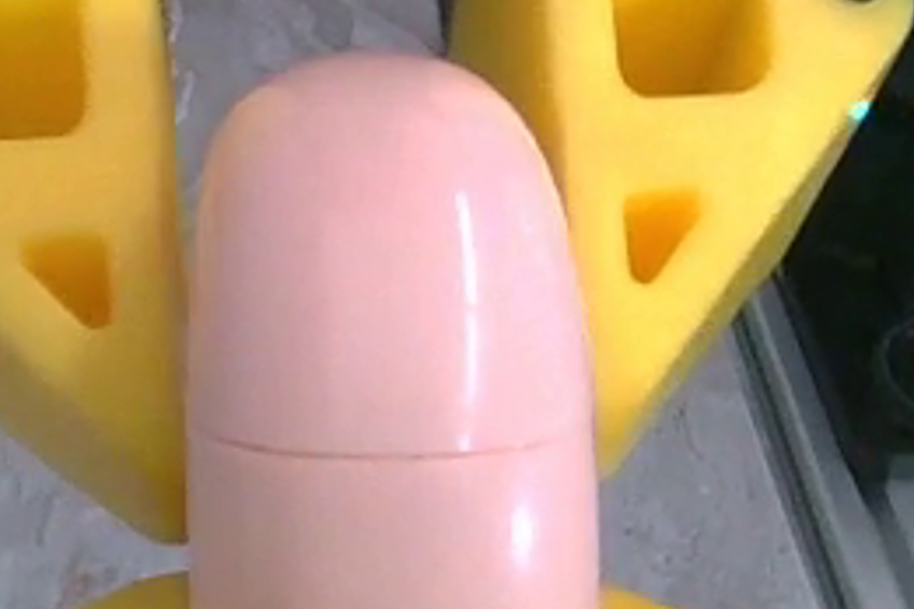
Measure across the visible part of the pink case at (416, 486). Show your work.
True size ≈ 1.9 cm
Opposite edges: (190, 486), (597, 486)
Size in pixels = 597 − 190 = 407 px
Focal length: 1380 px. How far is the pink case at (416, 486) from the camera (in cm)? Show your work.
Depth = focal length × true size ÷ size in pixels = 1380 × 1.9 ÷ 407 = 6.4 cm
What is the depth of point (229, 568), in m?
0.062
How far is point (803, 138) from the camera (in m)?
0.089
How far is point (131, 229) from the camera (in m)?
0.084
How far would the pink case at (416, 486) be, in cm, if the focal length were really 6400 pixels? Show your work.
Depth = focal length × true size ÷ size in pixels = 6400 × 1.9 ÷ 407 = 29.9 cm
